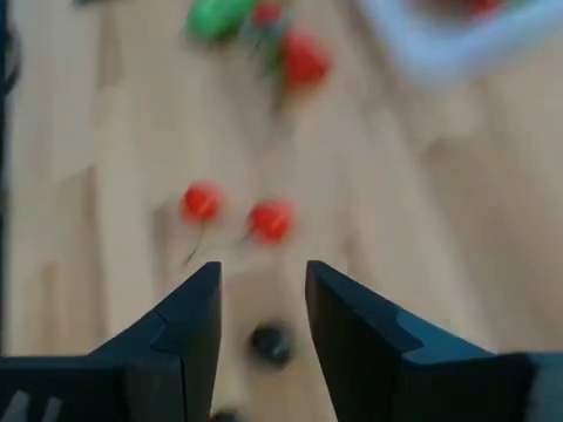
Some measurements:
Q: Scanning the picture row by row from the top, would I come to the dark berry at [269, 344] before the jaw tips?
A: No.
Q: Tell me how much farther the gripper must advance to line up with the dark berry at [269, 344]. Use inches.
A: The dark berry at [269, 344]: 2.8 inches.
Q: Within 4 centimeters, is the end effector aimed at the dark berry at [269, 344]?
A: No
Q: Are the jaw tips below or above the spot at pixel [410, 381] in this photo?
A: In the photo, the jaw tips are above the spot at pixel [410, 381].
